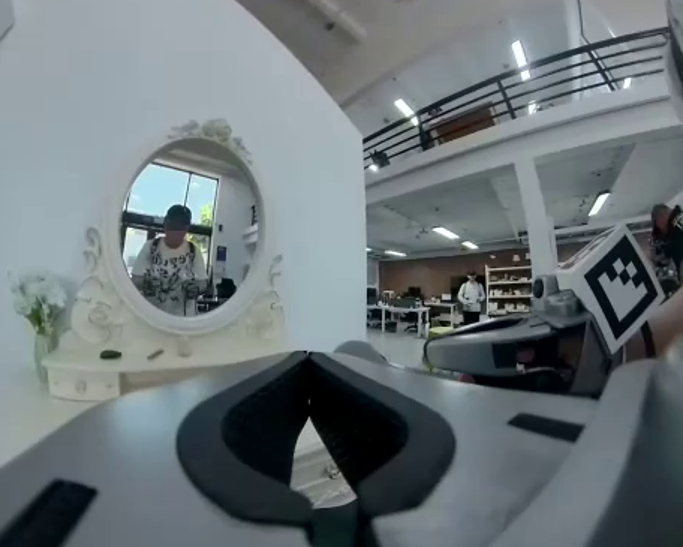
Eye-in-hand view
The range from the camera to the surface at (x=297, y=207) is 38.5 in.
The segment joining the surface at (x=116, y=222) and the surface at (x=297, y=207) has a length of 28.0 in.
The range from the camera to the surface at (x=129, y=101) is 16.2 in.
The estimated depth of the surface at (x=229, y=60) from the camera is 26.4 in.
The vector from the surface at (x=256, y=92) to the surface at (x=129, y=101) has a length of 22.4 in.
From the viewpoint of this photo, the surface at (x=116, y=222) is 17.6 in away.
